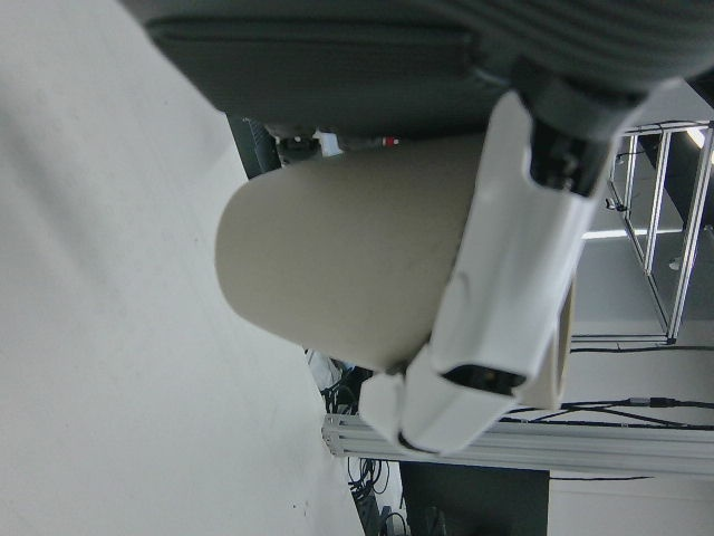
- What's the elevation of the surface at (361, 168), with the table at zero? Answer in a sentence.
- Relative to the table, the height of the surface at (361, 168) is 24.2 centimeters.
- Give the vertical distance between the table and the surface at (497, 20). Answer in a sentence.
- The surface at (497, 20) is 27.5 centimeters above the table.
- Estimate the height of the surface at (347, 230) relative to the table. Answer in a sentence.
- Measured up from the table, the surface at (347, 230) is at 24.0 centimeters.
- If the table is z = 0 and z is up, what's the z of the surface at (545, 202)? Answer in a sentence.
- Relative to the table, the height of the surface at (545, 202) is 28.1 centimeters.
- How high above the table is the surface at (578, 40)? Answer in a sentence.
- The surface at (578, 40) is 28.4 centimeters above the table.
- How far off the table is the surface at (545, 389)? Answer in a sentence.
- Relative to the table, the height of the surface at (545, 389) is 28.2 centimeters.
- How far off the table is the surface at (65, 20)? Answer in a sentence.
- Relative to the table, the height of the surface at (65, 20) is 0.0 centimeters.
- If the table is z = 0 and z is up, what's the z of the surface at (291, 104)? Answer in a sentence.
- Relative to the table, the height of the surface at (291, 104) is 23.8 centimeters.
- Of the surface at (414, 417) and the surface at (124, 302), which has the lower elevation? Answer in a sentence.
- Of the surface at (414, 417) and the surface at (124, 302), the surface at (124, 302) is lower.
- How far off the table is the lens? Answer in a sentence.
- The lens's height over the table is 27.5 centimeters.
